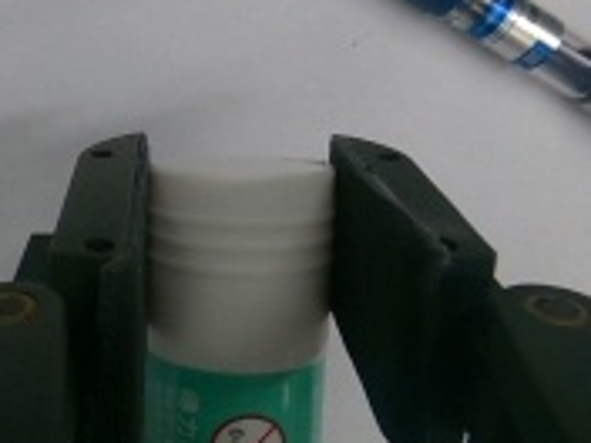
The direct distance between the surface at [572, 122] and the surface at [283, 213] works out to 9.2 centimetres.
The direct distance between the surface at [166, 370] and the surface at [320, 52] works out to 7.0 centimetres.
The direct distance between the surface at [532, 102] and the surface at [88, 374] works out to 11.6 centimetres.
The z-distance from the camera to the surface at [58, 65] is 11.7 centimetres.
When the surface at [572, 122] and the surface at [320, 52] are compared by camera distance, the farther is the surface at [572, 122].
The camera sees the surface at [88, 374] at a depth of 7.3 centimetres.
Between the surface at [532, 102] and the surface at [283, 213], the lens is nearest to the surface at [283, 213].
